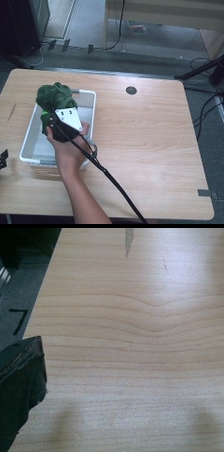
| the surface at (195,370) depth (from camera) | 5 inches. |
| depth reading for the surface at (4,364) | 3 inches. |
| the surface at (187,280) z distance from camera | 7 inches. |
